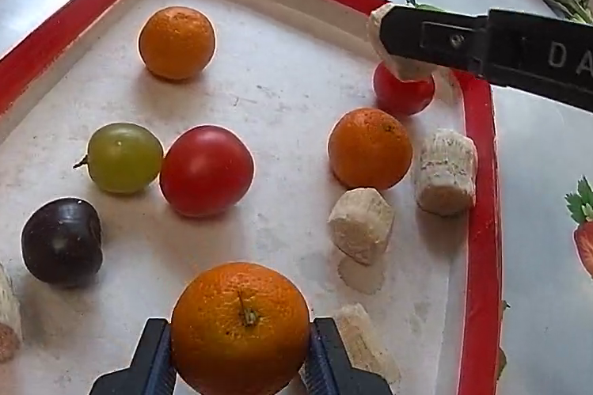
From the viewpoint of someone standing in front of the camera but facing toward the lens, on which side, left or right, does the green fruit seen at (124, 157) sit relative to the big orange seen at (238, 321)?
right
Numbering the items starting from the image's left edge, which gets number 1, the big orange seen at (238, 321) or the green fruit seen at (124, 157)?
the green fruit
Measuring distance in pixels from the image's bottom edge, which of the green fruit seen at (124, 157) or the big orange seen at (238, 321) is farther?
the green fruit
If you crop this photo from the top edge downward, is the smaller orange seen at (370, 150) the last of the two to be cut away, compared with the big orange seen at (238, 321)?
no
